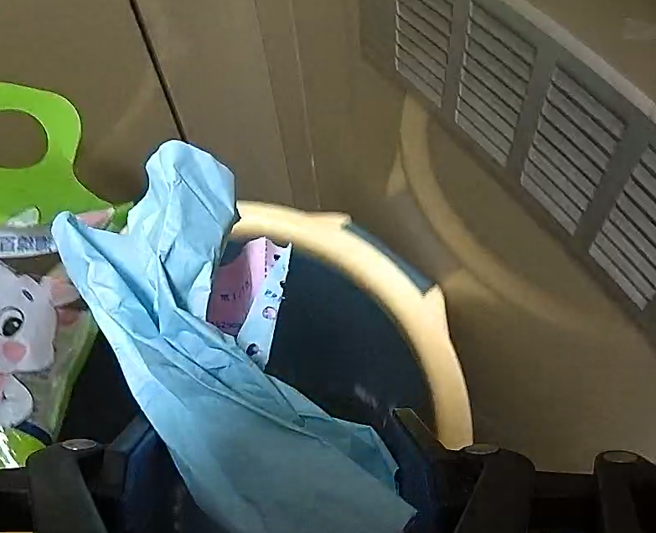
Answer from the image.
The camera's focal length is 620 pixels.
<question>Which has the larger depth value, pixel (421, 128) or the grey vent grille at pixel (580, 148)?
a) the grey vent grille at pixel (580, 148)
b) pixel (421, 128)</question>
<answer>b</answer>
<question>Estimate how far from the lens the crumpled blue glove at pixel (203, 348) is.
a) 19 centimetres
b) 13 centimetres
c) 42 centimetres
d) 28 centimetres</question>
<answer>b</answer>
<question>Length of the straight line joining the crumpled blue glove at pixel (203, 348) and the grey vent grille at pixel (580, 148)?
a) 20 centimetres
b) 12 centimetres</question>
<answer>b</answer>
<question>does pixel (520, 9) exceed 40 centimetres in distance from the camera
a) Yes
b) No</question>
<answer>b</answer>
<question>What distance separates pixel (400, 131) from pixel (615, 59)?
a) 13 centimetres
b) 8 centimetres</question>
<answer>a</answer>
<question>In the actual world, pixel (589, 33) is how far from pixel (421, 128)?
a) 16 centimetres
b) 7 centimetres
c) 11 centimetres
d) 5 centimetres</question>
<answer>c</answer>
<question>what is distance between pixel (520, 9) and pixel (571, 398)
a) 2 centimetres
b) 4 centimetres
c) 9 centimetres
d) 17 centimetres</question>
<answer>d</answer>
